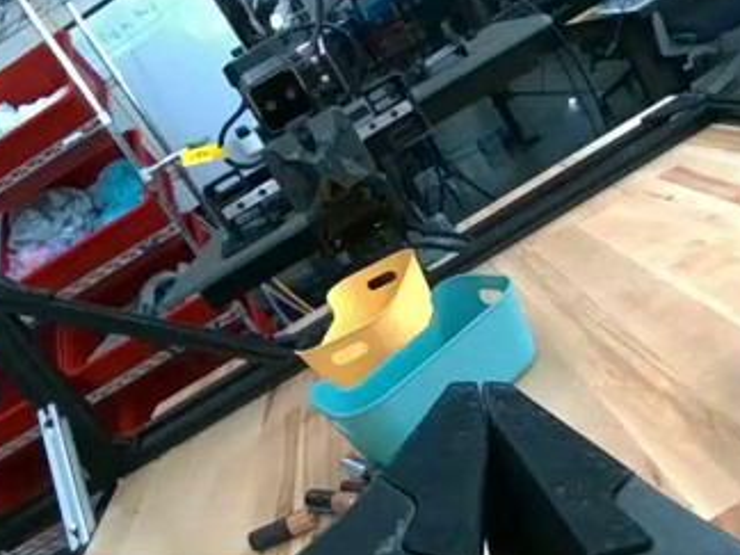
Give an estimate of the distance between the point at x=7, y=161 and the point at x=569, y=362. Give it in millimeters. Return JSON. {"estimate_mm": 2041}
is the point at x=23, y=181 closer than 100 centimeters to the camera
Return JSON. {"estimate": false}
